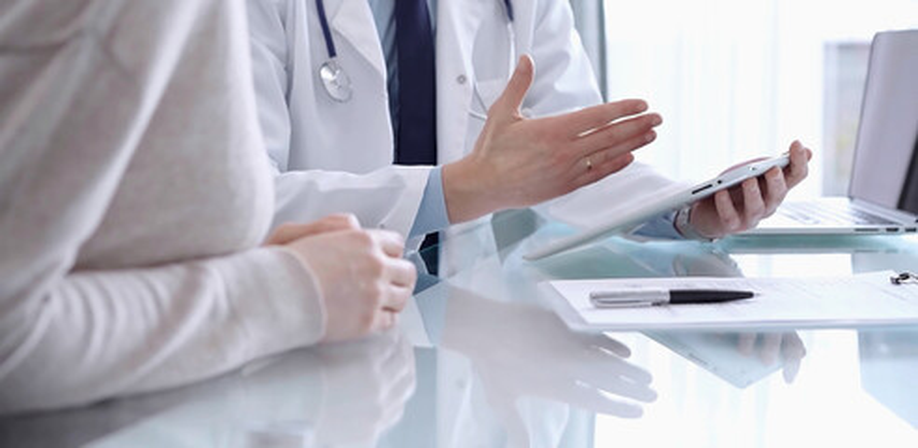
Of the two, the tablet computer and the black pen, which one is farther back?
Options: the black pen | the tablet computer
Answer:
the tablet computer
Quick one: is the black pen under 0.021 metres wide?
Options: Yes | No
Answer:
Yes
